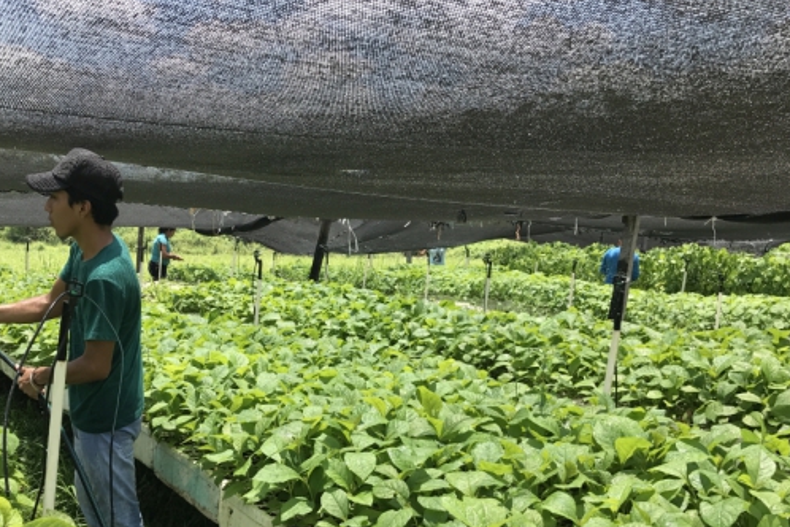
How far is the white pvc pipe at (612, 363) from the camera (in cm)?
359.2
